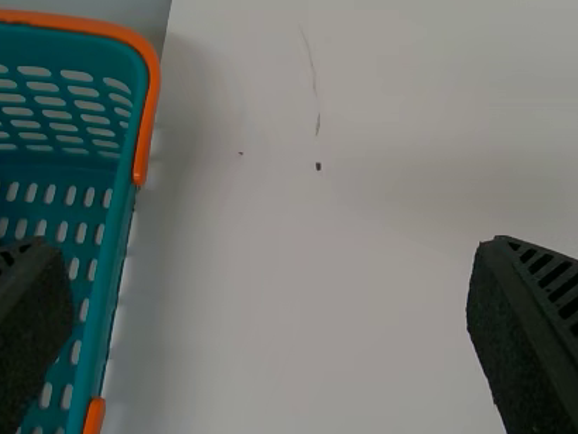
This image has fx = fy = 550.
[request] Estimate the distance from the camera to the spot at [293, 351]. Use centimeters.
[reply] roughly 36.2 centimetres
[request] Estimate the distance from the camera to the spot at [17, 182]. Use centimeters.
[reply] roughly 54.1 centimetres
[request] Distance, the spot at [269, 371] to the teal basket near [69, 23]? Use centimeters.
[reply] roughly 27.4 centimetres
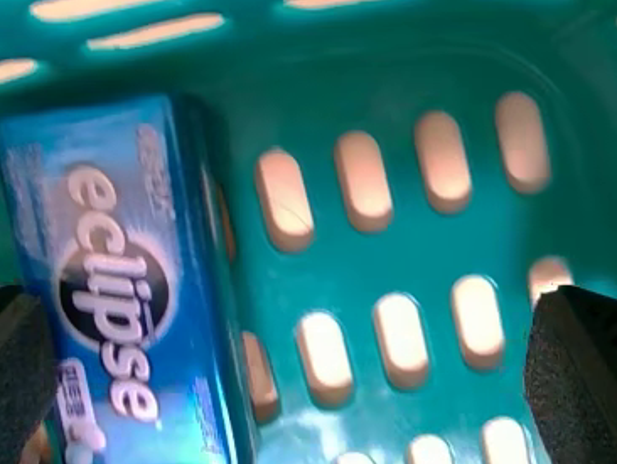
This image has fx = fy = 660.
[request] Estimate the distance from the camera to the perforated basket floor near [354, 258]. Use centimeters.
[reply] roughly 15.0 centimetres
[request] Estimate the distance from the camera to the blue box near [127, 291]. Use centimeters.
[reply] roughly 13.0 centimetres
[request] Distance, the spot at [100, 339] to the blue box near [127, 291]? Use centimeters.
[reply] roughly 1.1 centimetres
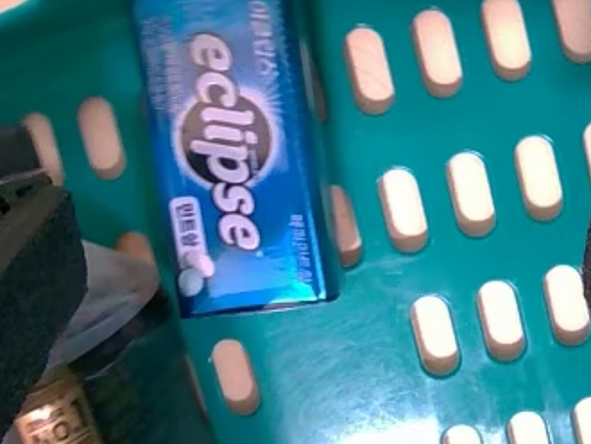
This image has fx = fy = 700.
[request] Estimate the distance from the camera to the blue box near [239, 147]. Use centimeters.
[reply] roughly 16.5 centimetres
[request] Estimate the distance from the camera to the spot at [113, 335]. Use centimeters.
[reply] roughly 15.6 centimetres
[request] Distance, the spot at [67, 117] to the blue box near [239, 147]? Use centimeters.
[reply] roughly 5.9 centimetres
